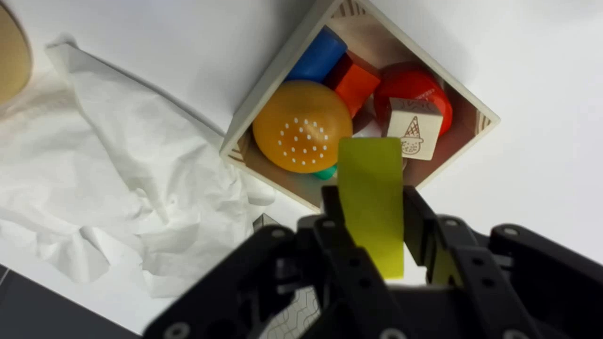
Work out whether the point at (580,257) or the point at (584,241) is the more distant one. point at (584,241)
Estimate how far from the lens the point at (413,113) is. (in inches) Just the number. 8.5
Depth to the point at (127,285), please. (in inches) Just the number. 14.8
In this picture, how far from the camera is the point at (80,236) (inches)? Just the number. 12.3
